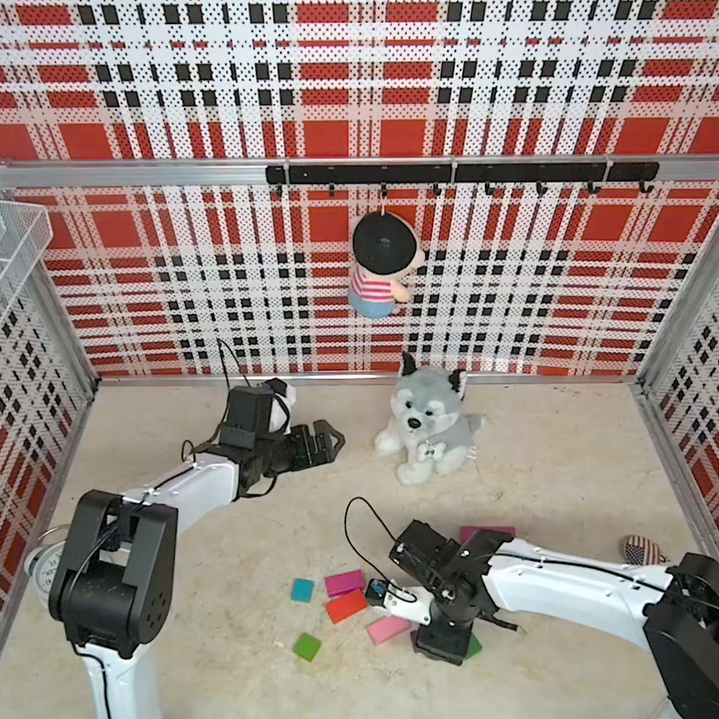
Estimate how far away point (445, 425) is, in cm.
96.1
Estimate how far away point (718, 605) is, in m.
0.502
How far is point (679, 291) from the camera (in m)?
1.116
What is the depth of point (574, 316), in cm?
117.9
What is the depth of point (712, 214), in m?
0.995
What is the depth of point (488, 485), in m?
1.077
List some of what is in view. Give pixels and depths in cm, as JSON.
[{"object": "green cube", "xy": [309, 648], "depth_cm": 88.4}]
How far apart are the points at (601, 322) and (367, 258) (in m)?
0.529
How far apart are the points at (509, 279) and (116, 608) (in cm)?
90.0
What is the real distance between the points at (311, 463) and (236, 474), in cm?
17.7
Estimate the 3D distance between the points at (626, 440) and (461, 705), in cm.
60.6
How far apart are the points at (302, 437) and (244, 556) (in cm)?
24.5
